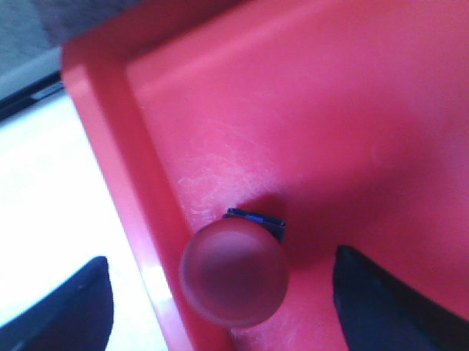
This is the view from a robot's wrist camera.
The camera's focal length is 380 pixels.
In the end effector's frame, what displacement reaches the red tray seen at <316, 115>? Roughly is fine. Right: 0.05 meters; up: 0.03 meters; forward: 0.08 meters
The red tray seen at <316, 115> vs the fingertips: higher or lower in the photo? Higher
